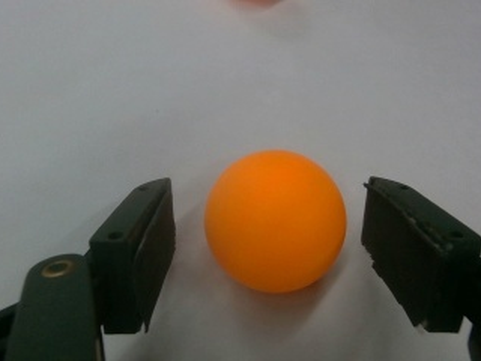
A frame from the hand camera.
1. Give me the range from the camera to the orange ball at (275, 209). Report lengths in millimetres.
78 millimetres
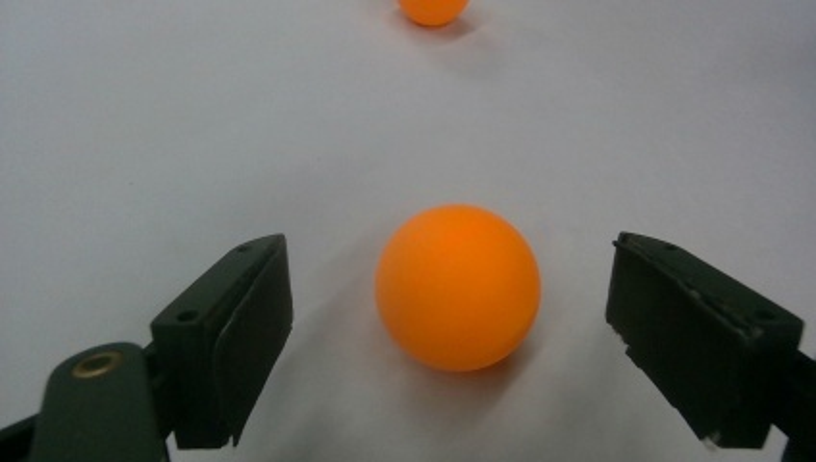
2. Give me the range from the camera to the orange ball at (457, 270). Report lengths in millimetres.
87 millimetres
